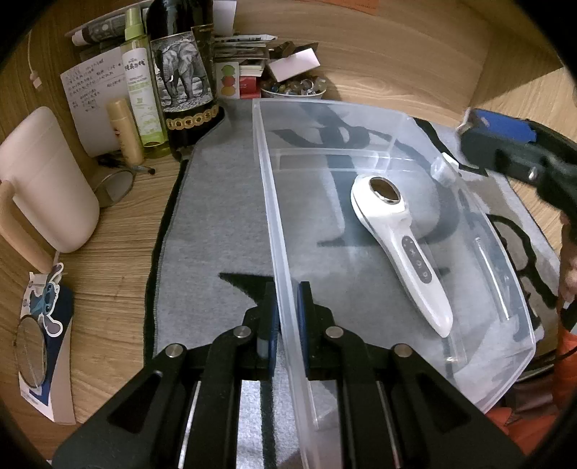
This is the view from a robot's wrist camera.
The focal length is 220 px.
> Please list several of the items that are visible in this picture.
The items in view include a clear plastic bin, a white handheld device, a grey mat, bottles, a pale pink mug and black gripper parts.
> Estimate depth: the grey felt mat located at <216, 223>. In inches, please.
about 7 inches
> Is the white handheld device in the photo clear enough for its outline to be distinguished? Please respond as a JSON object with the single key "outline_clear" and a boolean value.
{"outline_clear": true}
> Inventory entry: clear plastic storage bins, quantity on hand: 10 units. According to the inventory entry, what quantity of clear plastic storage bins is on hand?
The quantity on hand is 10 units.
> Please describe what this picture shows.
The picture shows a transparent container holding a white handheld device on a grey mat atop a wooden surface, with assorted household items behind it and black gripper parts in the foreground.
